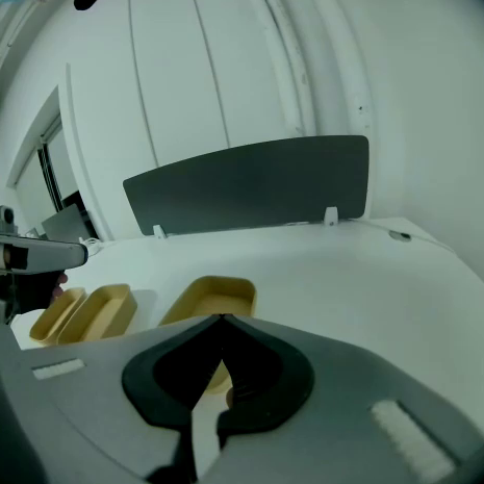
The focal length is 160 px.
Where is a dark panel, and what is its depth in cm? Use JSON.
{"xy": [252, 192], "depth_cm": 43.4}
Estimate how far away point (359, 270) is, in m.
0.248
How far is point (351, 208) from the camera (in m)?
0.379
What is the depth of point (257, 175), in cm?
40.6
